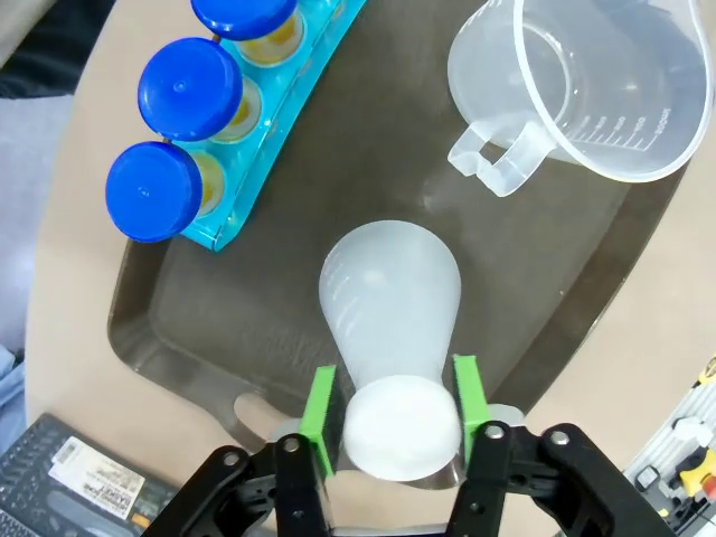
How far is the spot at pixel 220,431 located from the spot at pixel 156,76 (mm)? 277 millimetres
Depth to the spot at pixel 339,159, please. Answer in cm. 22.8 centimetres
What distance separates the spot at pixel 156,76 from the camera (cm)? 10.6 centimetres
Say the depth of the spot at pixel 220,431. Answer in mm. 302 millimetres
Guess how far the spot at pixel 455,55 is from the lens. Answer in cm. 18.4 centimetres
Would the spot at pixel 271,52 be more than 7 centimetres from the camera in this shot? yes
